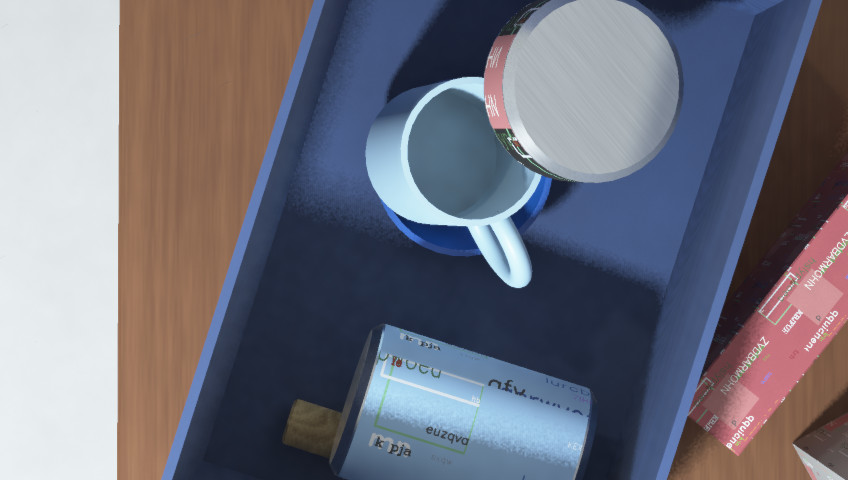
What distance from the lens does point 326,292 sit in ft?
3.494

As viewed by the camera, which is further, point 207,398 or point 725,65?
point 725,65

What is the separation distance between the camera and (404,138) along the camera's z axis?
96.3 centimetres

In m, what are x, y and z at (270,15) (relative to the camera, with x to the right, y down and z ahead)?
(-0.075, -0.110, 1.065)

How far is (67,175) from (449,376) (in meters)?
0.751

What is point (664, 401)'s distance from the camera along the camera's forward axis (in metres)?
0.947

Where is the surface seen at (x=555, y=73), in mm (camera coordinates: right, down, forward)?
(57, -72, 941)

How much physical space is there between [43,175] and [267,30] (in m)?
0.643

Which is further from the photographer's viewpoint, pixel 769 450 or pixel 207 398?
pixel 769 450

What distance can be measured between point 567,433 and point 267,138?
0.215 metres

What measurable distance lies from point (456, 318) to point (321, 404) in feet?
0.259

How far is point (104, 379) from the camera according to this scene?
1672mm

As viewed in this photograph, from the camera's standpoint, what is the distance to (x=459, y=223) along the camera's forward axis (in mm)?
970

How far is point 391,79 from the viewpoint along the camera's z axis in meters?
1.062

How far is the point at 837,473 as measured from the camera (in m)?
0.954

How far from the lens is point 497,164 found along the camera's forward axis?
3.429 ft

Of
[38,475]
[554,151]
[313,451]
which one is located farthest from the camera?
[38,475]

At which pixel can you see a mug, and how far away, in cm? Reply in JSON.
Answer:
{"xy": [452, 170], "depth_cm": 104.3}
